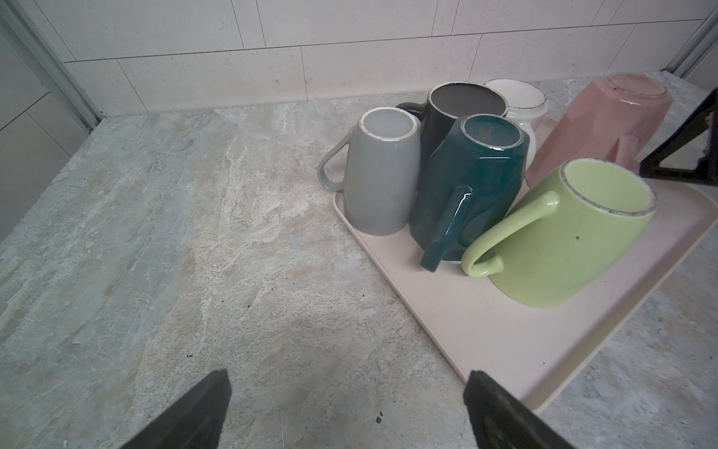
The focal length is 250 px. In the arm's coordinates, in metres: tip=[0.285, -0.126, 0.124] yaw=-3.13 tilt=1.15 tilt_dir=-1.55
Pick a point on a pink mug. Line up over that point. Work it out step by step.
Pink mug: pixel (614, 116)
Where the gripper would land: (346, 422)
Offset right in the image ≈ 0.238 m
Offset up in the image ≈ 0.195 m
Image right, in the arm's axes = (cos(yaw), sin(yaw)) = (cos(-3.13), sin(-3.13)) = (-1.000, -0.012)
Image up, in the arm's axes = (-sin(yaw), cos(yaw)) = (0.012, -1.000)
Move = offset right × image right + offset up × image up = 0.238 × (-1.000, -0.012) + 0.195 × (0.012, -1.000) = (-0.236, -0.198) m
New position = tip + move = (0.285, -0.126) + (-0.236, -0.198) = (0.049, -0.324) m
Length of the move = √((-0.236)² + (-0.198)²) = 0.308 m
Already lined up (within 0.02 m)? 0.308 ≥ 0.02, so no
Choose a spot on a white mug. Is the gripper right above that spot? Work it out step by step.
White mug: pixel (524, 97)
Where the gripper would land: (346, 422)
Offset right in the image ≈ 0.210 m
Offset up in the image ≈ 0.281 m
Image right, in the arm's axes = (cos(yaw), sin(yaw)) = (cos(-3.13), sin(-3.13)) = (-1.000, -0.012)
Image up, in the arm's axes = (-sin(yaw), cos(yaw)) = (0.012, -1.000)
Move = offset right × image right + offset up × image up = 0.210 × (-1.000, -0.012) + 0.281 × (0.012, -1.000) = (-0.207, -0.284) m
New position = tip + move = (0.285, -0.126) + (-0.207, -0.284) = (0.078, -0.410) m
Length of the move = √((-0.207)² + (-0.284)²) = 0.351 m
Lined up (within 0.02 m)? 0.351 ≥ 0.02, so no
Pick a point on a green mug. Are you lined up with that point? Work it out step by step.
Green mug: pixel (579, 219)
Where the gripper would land: (346, 422)
Offset right in the image ≈ 0.159 m
Offset up in the image ≈ 0.095 m
Image right, in the arm's axes = (cos(yaw), sin(yaw)) = (cos(-3.13), sin(-3.13)) = (-1.000, -0.012)
Image up, in the arm's axes = (-sin(yaw), cos(yaw)) = (0.012, -1.000)
Move = offset right × image right + offset up × image up = 0.159 × (-1.000, -0.012) + 0.095 × (0.012, -1.000) = (-0.158, -0.097) m
New position = tip + move = (0.285, -0.126) + (-0.158, -0.097) = (0.127, -0.223) m
Length of the move = √((-0.158)² + (-0.097)²) = 0.185 m
Lined up (within 0.02 m)? 0.185 ≥ 0.02, so no
